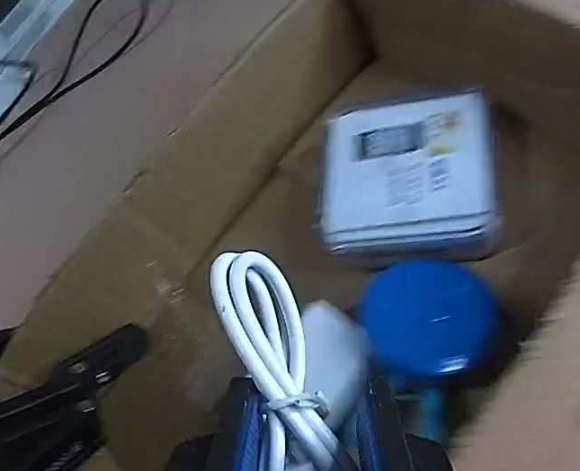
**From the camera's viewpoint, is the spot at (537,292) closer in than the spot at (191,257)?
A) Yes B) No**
A) Yes

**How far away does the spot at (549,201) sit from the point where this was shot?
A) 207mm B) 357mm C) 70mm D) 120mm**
A) 207mm

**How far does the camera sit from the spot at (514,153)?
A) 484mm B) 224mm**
B) 224mm

